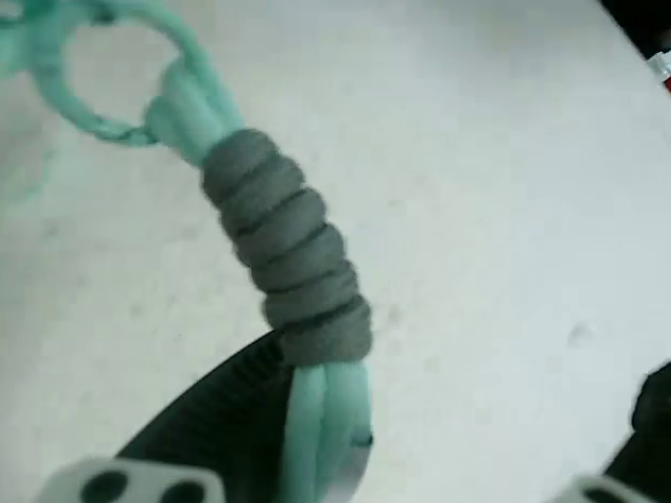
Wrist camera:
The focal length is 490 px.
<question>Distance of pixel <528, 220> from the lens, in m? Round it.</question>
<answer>0.32 metres</answer>
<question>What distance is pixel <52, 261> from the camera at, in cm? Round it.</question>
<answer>25 centimetres</answer>
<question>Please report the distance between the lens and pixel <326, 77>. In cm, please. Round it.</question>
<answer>28 centimetres</answer>
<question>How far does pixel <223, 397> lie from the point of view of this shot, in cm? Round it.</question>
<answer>10 centimetres</answer>
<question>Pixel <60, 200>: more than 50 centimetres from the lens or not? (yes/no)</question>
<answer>No</answer>
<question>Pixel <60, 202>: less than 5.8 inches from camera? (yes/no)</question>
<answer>No</answer>
